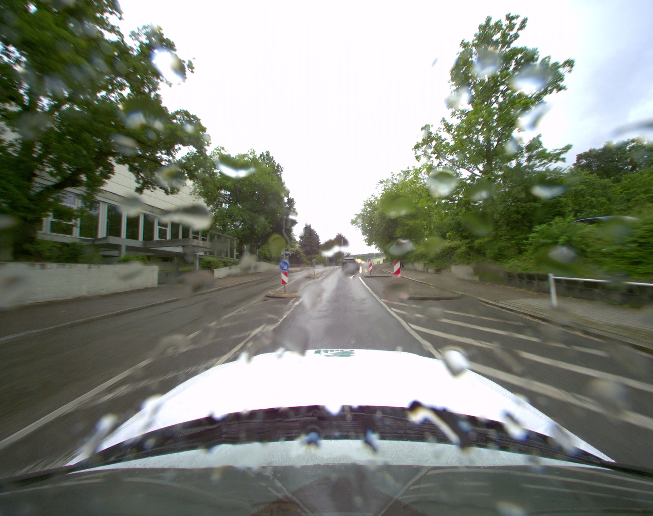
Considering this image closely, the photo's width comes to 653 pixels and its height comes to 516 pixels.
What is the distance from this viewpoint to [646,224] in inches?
232

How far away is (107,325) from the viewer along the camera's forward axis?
6.01m

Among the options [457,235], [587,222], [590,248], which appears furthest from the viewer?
[457,235]

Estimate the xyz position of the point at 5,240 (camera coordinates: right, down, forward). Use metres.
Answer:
(-19.05, -0.93, 14.28)

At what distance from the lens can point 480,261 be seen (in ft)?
41.8

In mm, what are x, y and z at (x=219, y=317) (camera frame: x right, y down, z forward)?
(-3008, 1627, 6584)

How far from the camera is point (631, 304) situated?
5.78m

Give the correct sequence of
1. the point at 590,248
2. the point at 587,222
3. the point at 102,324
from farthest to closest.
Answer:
1. the point at 587,222
2. the point at 590,248
3. the point at 102,324

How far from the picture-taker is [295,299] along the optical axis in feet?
32.8

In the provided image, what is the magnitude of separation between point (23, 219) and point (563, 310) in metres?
16.7

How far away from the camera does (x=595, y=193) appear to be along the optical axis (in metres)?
37.8

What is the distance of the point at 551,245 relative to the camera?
822cm

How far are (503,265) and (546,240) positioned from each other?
9.34 ft

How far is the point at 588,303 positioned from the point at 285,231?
2963 cm

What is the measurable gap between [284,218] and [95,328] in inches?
1035

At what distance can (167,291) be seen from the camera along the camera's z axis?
1227cm

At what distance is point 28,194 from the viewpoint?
8658mm

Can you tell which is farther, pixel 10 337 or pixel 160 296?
pixel 160 296

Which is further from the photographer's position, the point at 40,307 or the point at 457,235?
the point at 457,235

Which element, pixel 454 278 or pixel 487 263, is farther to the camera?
pixel 454 278

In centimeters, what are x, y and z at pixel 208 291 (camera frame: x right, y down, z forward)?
(-591, 165, 1176)

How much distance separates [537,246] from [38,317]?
1567cm

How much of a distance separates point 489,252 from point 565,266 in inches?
167
